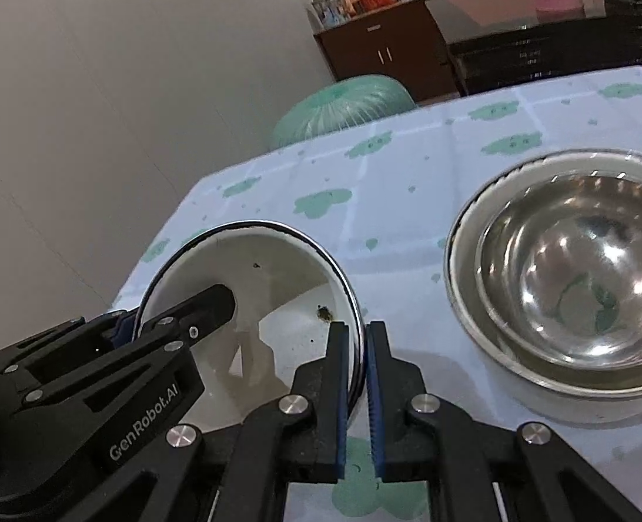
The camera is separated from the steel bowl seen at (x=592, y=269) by 15.6 centimetres.
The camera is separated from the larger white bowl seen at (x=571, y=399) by 10.0 centimetres.
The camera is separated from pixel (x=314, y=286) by 16.0 centimetres.
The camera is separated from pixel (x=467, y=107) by 40.9 centimetres.
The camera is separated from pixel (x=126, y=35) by 79.8 centimetres.
